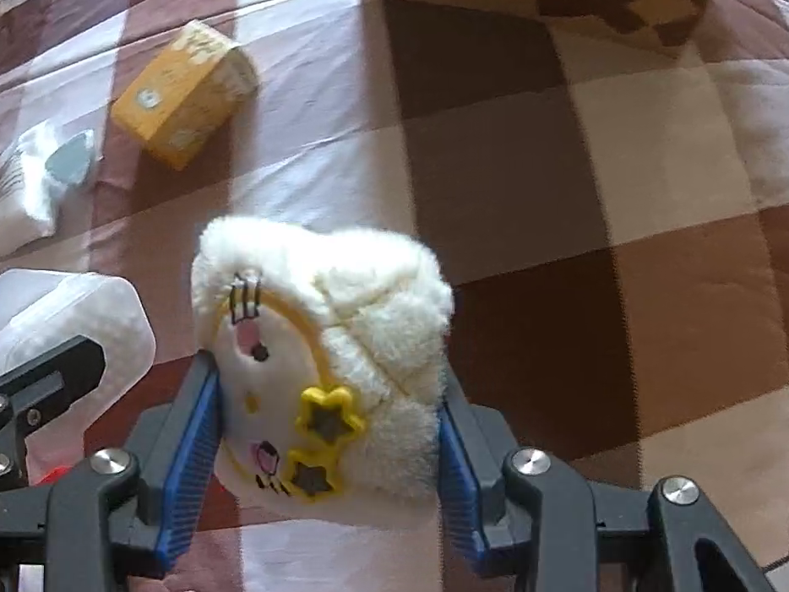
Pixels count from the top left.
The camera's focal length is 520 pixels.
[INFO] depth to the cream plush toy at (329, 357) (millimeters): 89
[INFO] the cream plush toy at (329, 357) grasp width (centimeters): 4.5
